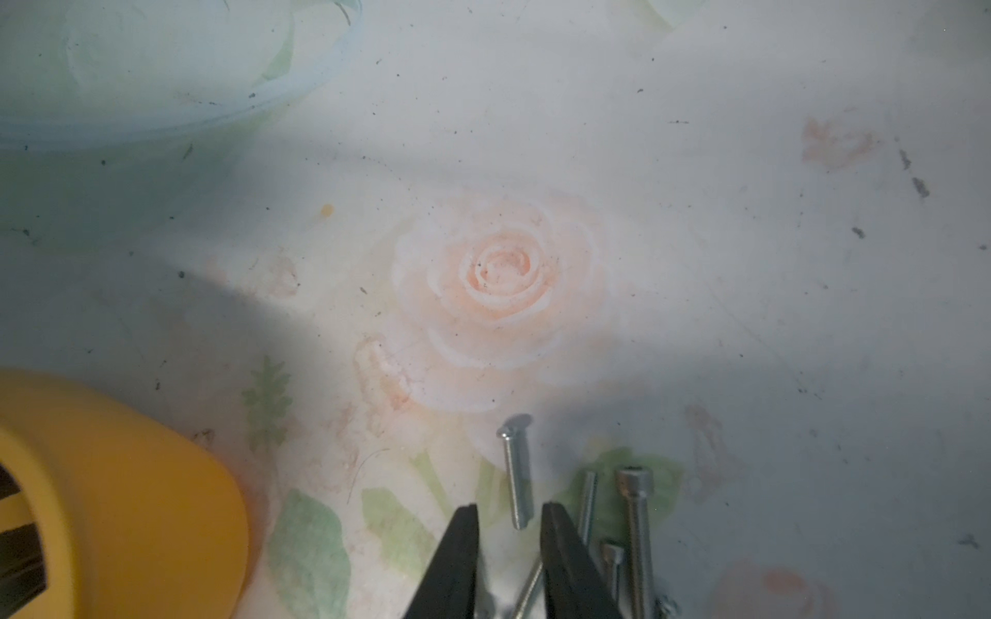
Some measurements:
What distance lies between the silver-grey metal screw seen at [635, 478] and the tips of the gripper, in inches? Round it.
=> 2
